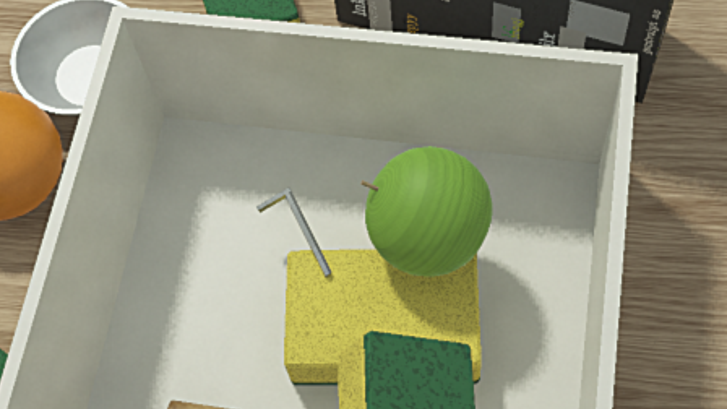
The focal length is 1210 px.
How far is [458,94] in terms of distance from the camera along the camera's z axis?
2.349ft

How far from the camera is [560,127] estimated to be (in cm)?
73.2

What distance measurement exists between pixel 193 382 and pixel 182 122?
0.589ft

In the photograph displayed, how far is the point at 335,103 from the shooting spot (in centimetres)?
74.8

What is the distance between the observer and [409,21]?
79.6cm

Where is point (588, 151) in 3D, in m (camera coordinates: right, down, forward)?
(0.139, -0.033, 0.753)

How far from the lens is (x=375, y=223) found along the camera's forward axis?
663 mm

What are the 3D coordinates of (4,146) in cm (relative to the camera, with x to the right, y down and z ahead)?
(-21.7, -3.5, 72.0)

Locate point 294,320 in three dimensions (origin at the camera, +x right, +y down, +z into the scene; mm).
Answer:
(-40, 67, 694)

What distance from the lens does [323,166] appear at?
2.551 feet

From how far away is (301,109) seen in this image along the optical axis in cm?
76.2

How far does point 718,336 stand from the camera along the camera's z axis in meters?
0.72

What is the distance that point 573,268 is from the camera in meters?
0.74
